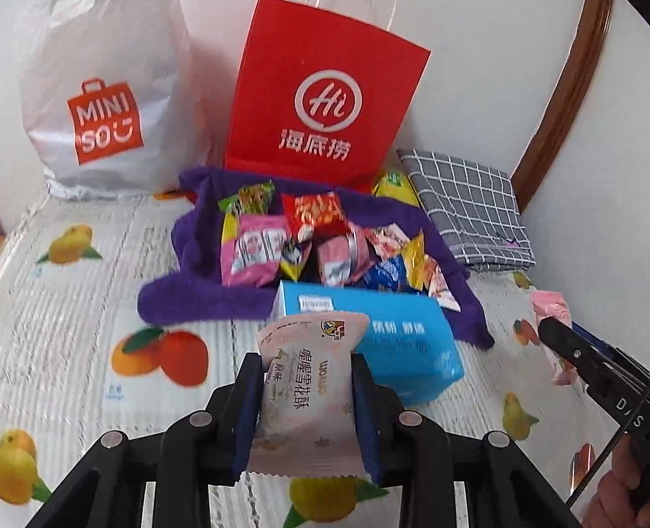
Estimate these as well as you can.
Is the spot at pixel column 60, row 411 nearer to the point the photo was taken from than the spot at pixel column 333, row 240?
Yes.
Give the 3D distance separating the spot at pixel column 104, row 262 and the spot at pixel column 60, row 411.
About 0.159 m apart.
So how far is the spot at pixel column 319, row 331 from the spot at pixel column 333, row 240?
About 0.191 m.
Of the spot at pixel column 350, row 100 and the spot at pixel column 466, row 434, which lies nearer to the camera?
The spot at pixel column 466, row 434 is closer to the camera.
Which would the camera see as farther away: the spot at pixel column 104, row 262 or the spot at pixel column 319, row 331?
My answer is the spot at pixel column 104, row 262.
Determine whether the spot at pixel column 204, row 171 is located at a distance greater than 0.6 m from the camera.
No.
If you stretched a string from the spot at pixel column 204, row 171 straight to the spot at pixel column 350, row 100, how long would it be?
roughly 0.205 m
